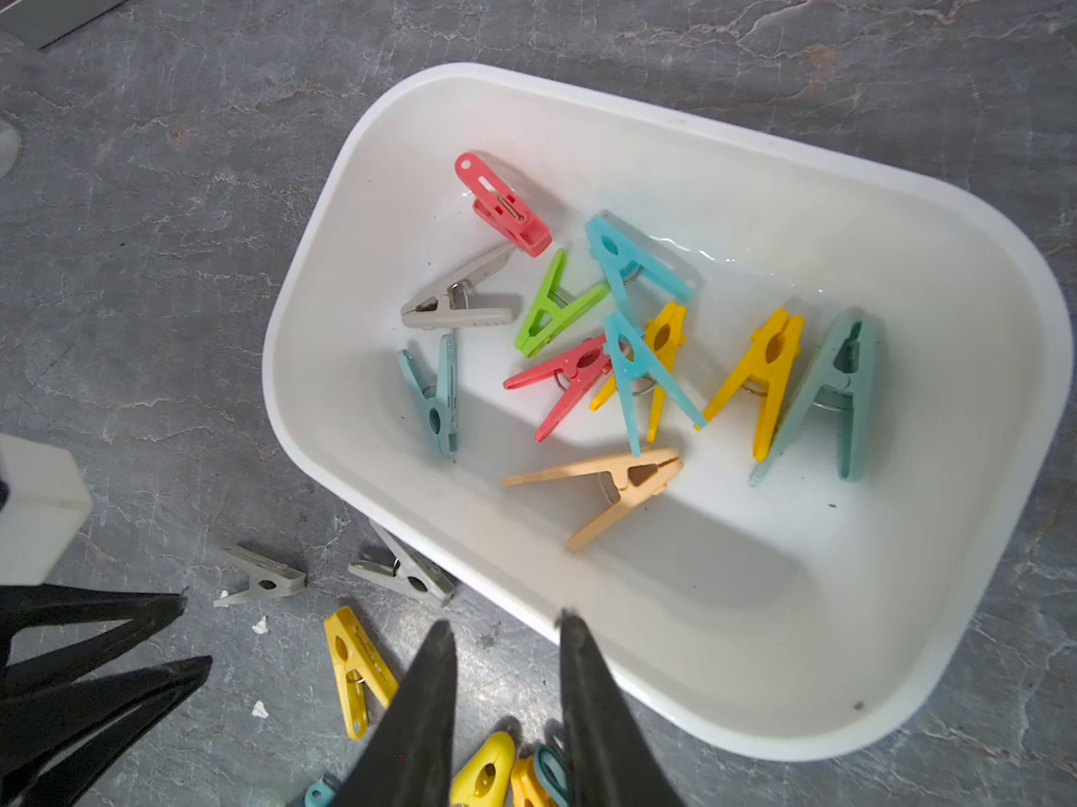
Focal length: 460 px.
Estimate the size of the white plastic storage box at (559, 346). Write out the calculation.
True span ≈ 24.2 cm
Edges: (304, 235), (1007, 541)
Span in the image = √((1007 − 304)² + (541 − 235)²) = 767 px
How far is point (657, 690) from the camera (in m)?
0.14
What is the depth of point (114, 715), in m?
0.16
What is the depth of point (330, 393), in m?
0.21
